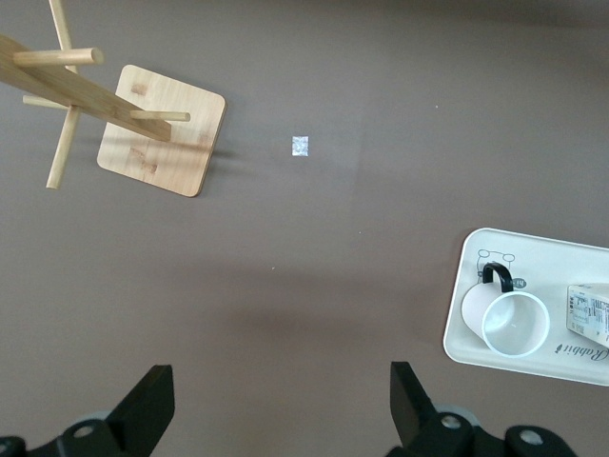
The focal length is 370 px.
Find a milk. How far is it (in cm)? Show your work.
Location: (589, 310)
Edge pixels: (587, 284), (587, 338)
Span in the image = 338 − 284 = 54 px
Physical span ≈ 8.1 cm
Distance = focal length × physical span ÷ span in the image = 370 × 8.1 ÷ 54 = 55.5 cm
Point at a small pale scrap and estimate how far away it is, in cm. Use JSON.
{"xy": [302, 146], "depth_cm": 56.8}
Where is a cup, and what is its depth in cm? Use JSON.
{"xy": [509, 322], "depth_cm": 58.8}
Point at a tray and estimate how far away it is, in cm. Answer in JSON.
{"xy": [475, 276], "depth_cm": 58.4}
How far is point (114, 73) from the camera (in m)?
0.559
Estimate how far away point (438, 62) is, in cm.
55.5
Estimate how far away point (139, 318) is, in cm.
59.2
